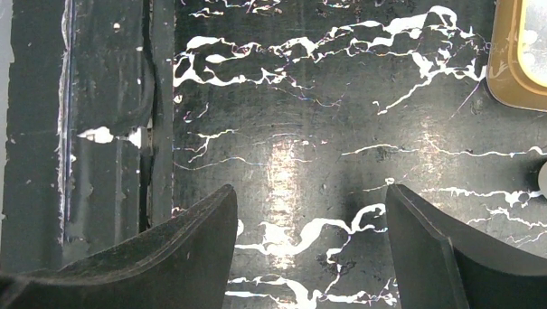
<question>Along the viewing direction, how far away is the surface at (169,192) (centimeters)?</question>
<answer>Approximately 31 cm.</answer>
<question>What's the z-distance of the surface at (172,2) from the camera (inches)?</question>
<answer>Approximately 13 in.</answer>
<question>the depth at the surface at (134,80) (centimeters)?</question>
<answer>Approximately 33 cm.</answer>
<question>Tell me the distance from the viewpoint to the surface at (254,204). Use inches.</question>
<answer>Approximately 11 in.</answer>
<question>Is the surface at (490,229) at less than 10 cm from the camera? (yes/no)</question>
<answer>No.</answer>
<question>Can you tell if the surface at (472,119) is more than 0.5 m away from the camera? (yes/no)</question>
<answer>No.</answer>
